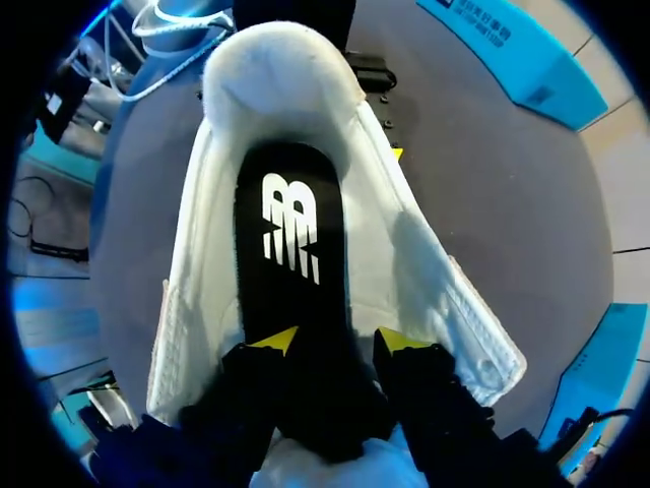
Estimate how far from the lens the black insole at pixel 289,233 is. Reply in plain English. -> Measured from the camera, the black insole at pixel 289,233 is 10.8 cm away.
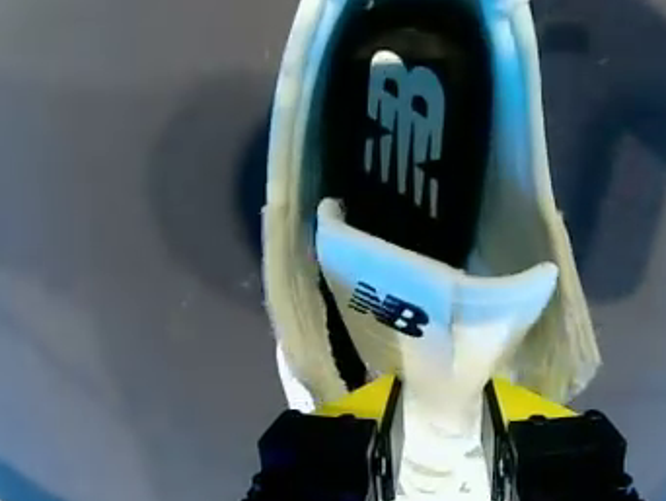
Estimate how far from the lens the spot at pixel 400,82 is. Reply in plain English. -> Measured from the camera, the spot at pixel 400,82 is 13.5 cm away.
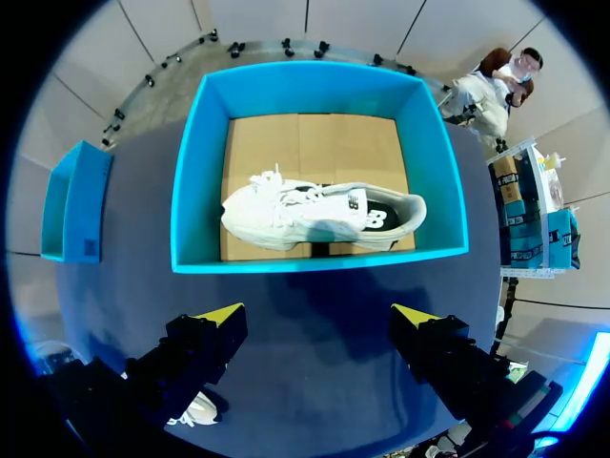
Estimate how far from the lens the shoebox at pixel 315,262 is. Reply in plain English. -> Measured from the camera, the shoebox at pixel 315,262 is 19.5 cm away.
